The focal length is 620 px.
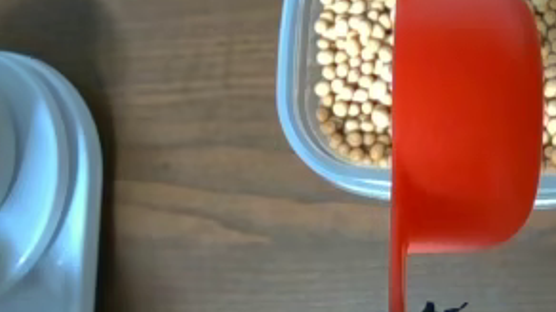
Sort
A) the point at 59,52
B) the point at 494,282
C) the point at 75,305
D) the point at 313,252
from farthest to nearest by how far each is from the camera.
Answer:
the point at 59,52
the point at 75,305
the point at 313,252
the point at 494,282

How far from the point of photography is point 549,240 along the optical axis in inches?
10.59

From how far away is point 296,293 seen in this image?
12.56 inches

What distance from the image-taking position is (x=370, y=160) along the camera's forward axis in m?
0.252

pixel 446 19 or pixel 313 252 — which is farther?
pixel 313 252

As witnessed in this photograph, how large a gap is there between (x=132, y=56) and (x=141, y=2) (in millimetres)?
32

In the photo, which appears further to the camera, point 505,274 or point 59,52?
point 59,52

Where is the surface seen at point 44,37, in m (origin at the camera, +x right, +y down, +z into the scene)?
(-0.140, -0.073, 0.410)

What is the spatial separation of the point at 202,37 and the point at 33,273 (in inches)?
6.17

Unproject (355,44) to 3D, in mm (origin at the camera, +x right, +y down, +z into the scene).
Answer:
(33, -46, 256)

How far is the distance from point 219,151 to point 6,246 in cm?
12.0

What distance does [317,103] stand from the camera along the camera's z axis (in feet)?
0.853

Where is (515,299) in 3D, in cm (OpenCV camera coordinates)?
(11.0, 6.7, 27.2)

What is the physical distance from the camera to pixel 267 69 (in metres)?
0.342

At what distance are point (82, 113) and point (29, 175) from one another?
44 millimetres

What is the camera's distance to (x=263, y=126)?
13.34 inches

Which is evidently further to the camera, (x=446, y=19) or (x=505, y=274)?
(x=505, y=274)

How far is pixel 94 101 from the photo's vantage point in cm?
38.8

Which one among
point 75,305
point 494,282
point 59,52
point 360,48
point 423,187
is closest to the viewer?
point 423,187

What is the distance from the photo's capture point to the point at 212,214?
345 mm

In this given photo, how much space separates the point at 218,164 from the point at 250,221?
1.46 inches

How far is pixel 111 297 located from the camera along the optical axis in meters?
0.365
